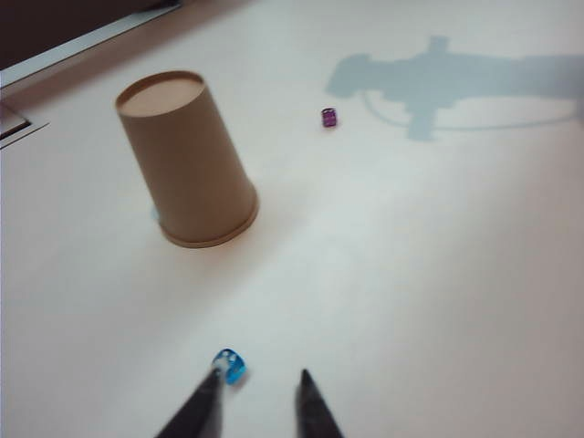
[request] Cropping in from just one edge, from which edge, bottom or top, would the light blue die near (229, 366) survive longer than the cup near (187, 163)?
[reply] top
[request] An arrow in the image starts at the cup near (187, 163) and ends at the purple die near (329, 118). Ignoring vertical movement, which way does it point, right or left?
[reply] right
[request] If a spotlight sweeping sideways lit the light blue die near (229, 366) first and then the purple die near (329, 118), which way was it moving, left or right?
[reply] right
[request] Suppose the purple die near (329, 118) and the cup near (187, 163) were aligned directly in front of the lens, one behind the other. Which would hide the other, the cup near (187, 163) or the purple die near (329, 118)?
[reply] the cup
